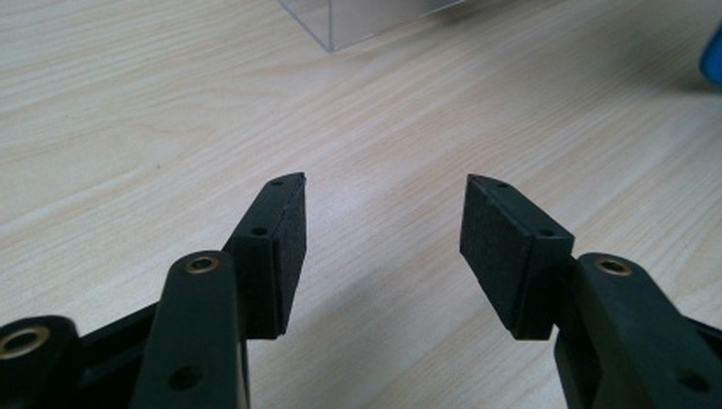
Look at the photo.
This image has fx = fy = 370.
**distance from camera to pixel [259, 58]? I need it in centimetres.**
About 19.2 cm.

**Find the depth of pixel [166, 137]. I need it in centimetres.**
About 16.1 cm.

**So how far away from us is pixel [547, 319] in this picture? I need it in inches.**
About 2.9 in.

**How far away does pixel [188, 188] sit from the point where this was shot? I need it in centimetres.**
About 14.8 cm.

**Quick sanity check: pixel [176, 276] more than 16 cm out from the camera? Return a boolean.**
False

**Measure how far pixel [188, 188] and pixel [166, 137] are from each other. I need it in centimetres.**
About 3.1 cm.

